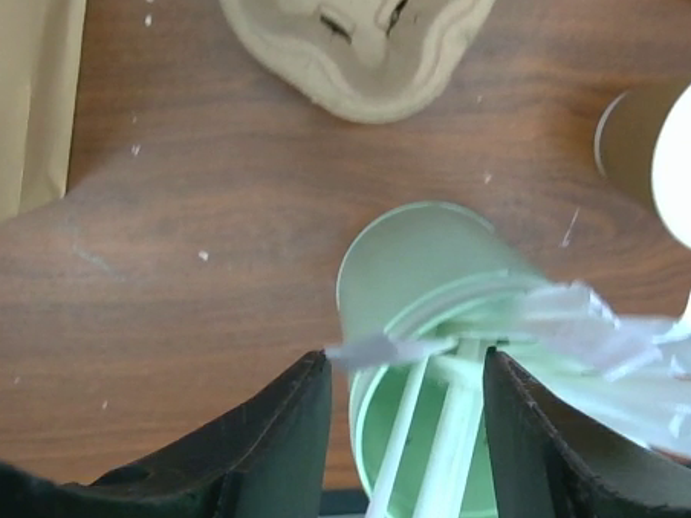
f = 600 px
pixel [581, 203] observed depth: 0.35 metres
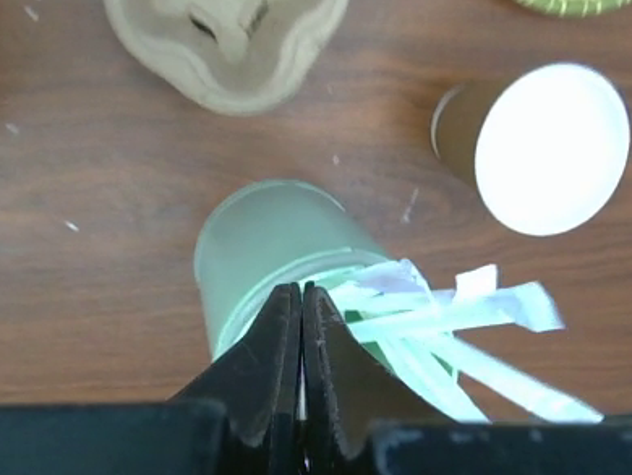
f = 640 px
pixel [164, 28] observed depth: 0.31 metres
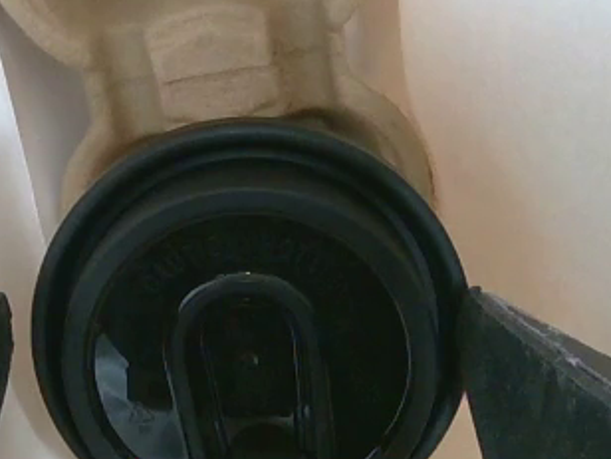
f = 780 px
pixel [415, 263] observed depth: 0.15 metres
